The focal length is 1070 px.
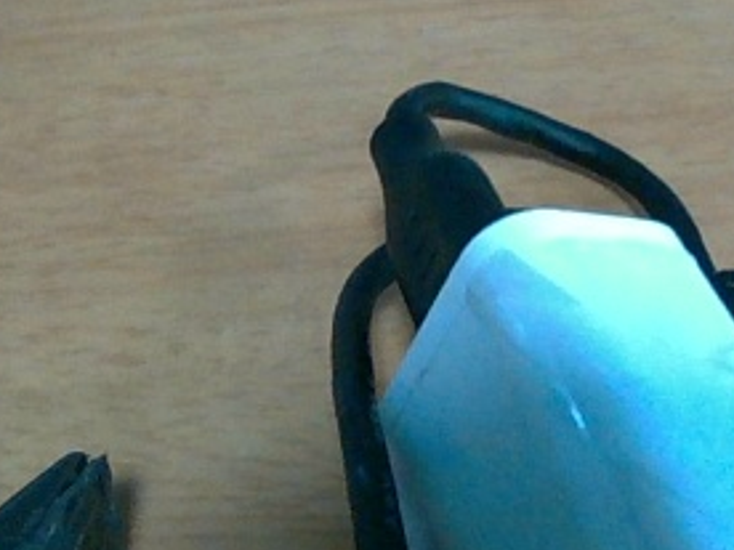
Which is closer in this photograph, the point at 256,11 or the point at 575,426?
the point at 575,426

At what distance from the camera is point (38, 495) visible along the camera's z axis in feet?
0.307

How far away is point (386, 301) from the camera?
0.121m

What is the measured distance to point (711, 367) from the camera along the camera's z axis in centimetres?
7.8

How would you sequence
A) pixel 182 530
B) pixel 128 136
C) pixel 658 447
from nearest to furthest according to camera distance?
1. pixel 658 447
2. pixel 182 530
3. pixel 128 136

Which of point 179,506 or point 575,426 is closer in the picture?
point 575,426

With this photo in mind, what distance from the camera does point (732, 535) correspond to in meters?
0.069

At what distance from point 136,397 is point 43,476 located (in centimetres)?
2.4

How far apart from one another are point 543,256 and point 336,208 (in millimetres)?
56

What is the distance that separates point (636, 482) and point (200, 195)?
3.28 inches

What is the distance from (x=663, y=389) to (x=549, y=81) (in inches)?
3.26

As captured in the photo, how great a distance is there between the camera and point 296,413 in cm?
11.7

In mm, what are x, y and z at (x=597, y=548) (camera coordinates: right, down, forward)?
(16, 19, 73)

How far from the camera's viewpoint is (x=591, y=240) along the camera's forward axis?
87mm

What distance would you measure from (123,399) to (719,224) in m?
0.074

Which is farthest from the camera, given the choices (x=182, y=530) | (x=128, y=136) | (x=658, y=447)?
(x=128, y=136)

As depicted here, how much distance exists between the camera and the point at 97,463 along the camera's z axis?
0.339 feet

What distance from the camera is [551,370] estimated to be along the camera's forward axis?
8.0cm

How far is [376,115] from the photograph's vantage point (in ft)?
0.490

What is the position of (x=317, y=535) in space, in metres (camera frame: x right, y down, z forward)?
(-0.005, 0.026, 0.107)

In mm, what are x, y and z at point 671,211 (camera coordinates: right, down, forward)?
(38, -8, 129)

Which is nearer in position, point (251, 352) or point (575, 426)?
point (575, 426)
